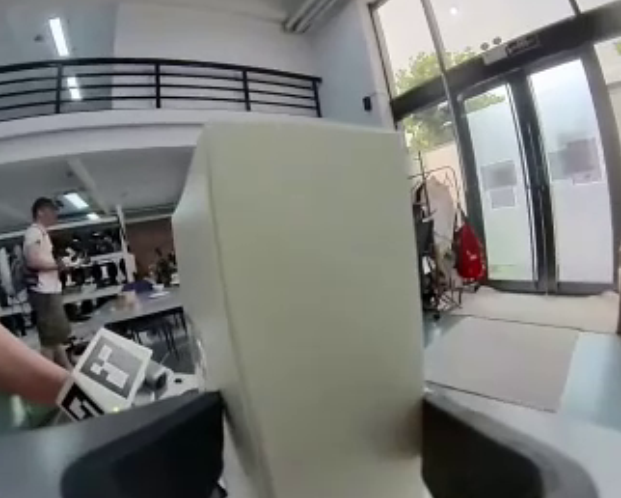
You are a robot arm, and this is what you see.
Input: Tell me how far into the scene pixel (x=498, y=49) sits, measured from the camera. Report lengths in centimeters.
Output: 243 centimetres.
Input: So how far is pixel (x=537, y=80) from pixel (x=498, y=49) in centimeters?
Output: 55 centimetres.
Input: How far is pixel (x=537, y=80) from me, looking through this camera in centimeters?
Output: 226 centimetres.
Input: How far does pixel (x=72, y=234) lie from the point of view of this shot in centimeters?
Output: 285 centimetres.
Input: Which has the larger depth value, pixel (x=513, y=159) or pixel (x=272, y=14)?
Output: Pixel (x=272, y=14).
